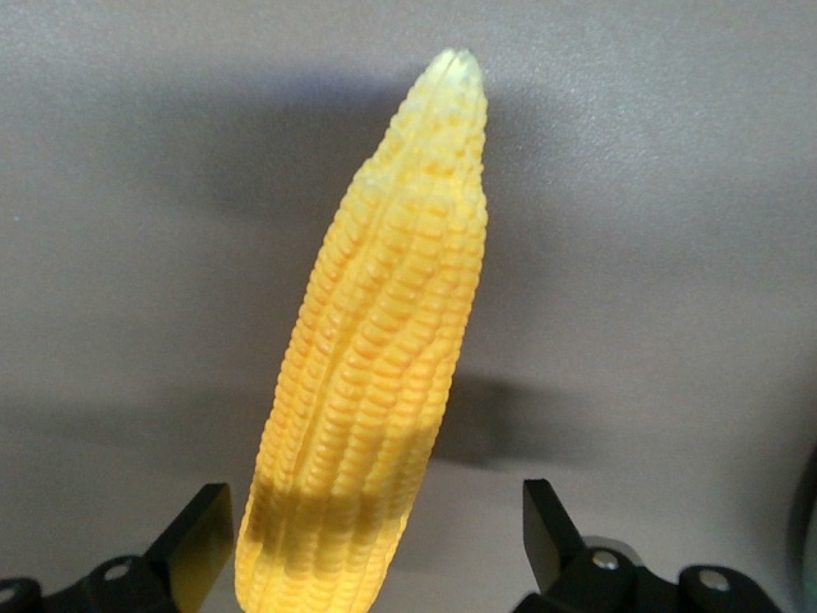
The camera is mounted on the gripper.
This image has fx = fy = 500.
From the viewpoint of this photo, the corn at pixel (378,370) is 12cm away.
Seen from the wrist camera, the corn at pixel (378,370) sits off the gripper axis vertically, at 5cm up.
